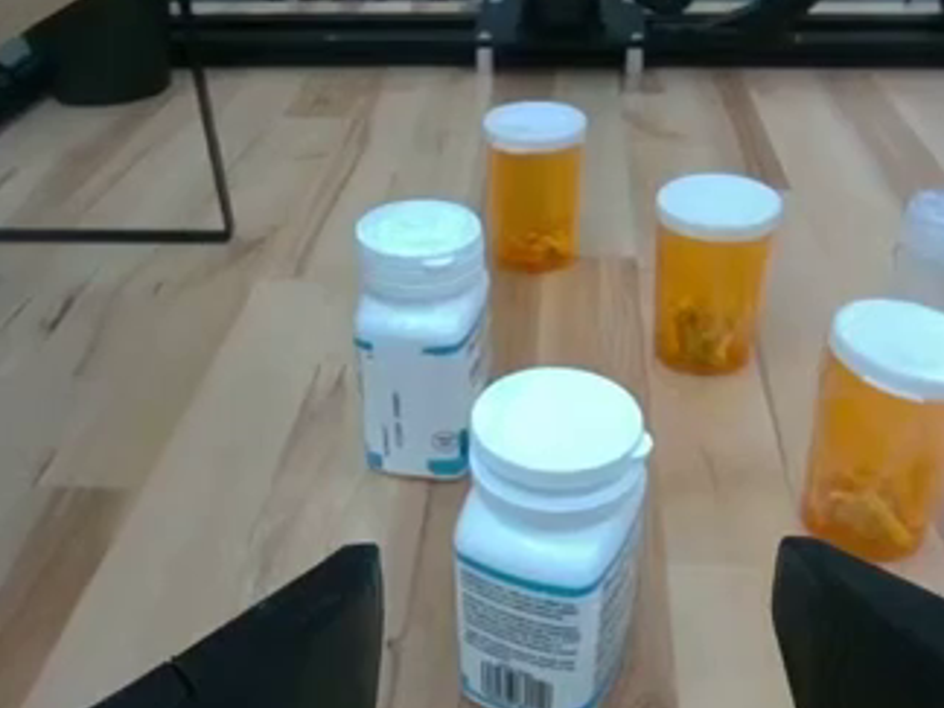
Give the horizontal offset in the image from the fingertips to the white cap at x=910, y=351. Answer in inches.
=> 4.1 inches to the right
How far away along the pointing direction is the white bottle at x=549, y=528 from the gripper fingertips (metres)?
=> roughly 0.091 metres
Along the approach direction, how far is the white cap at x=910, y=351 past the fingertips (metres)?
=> roughly 0.152 metres
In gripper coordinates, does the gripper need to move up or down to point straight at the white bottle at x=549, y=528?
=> down
